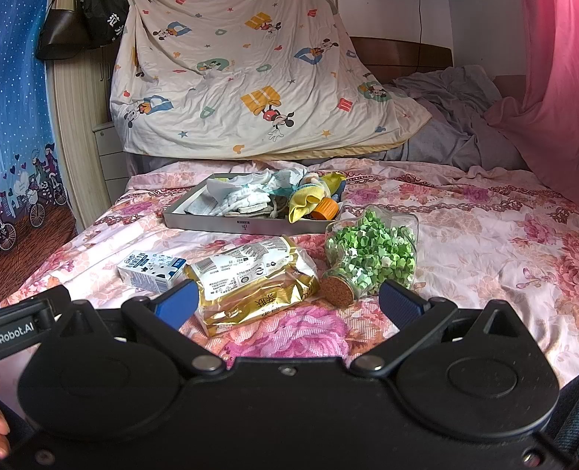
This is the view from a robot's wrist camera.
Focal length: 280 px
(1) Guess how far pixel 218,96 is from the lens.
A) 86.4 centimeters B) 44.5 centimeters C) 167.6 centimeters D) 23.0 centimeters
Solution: A
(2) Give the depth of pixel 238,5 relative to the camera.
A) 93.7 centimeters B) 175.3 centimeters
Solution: A
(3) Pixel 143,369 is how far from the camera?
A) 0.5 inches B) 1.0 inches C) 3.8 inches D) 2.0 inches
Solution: D
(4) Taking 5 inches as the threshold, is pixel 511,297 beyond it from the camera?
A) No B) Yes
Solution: B
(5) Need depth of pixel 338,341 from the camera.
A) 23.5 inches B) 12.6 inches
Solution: B
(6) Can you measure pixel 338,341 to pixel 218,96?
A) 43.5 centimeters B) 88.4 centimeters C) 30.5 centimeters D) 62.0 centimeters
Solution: B
